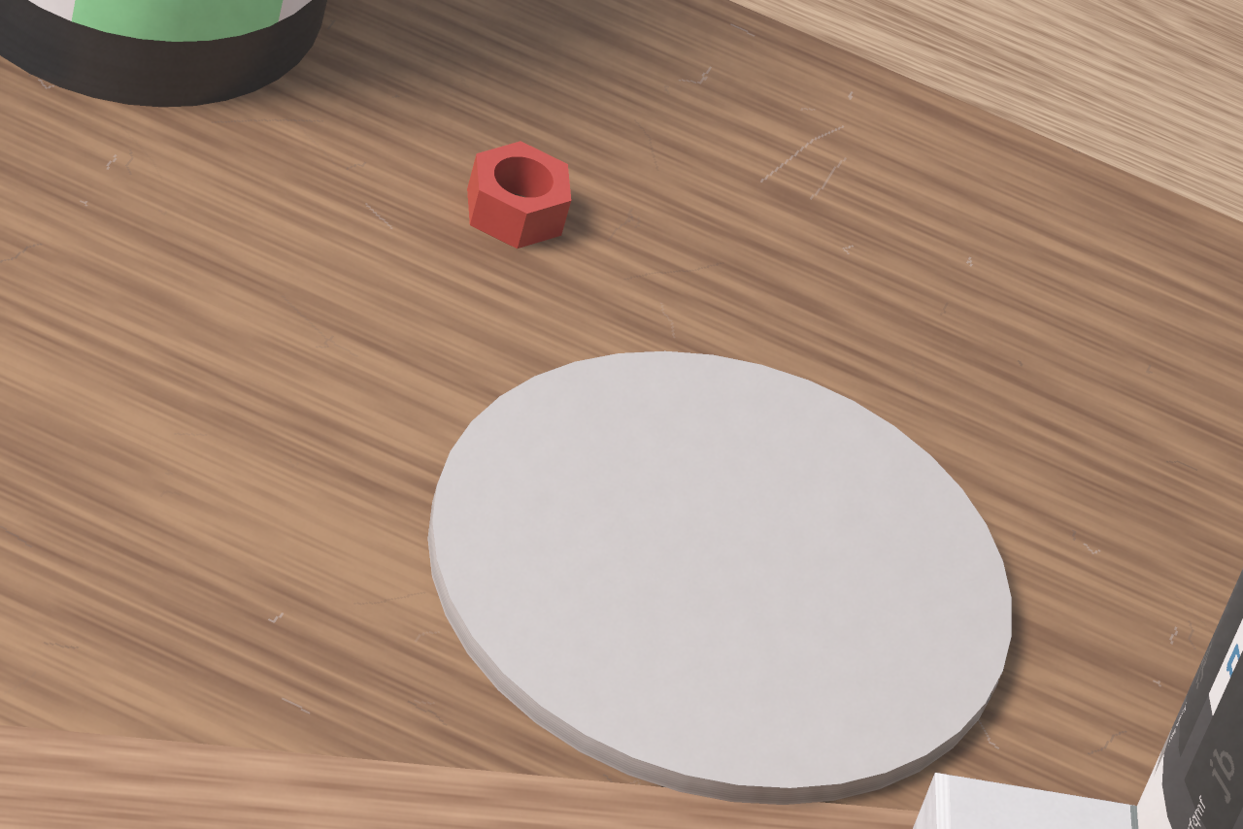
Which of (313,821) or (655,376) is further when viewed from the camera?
(655,376)

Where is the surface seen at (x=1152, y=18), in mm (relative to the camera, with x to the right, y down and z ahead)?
(228, -170, 2045)

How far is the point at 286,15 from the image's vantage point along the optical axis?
818 mm

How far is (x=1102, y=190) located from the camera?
0.86 metres

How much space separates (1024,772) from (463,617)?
0.09 m

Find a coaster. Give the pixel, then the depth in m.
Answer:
(720, 578), 0.760 m

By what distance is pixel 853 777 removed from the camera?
736mm

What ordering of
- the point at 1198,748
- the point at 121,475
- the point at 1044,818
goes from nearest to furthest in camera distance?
the point at 1044,818, the point at 1198,748, the point at 121,475

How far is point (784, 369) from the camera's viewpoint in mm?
805

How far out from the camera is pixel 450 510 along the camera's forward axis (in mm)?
758

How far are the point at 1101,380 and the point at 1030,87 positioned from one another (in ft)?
3.88

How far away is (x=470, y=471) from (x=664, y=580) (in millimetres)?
36

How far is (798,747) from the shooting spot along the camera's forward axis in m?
0.74

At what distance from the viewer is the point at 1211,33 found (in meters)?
2.05

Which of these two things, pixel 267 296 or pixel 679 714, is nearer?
pixel 679 714

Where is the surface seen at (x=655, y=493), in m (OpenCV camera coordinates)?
(0.005, 0.013, 0.771)

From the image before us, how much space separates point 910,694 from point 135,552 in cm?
12.4

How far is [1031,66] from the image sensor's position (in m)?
2.00
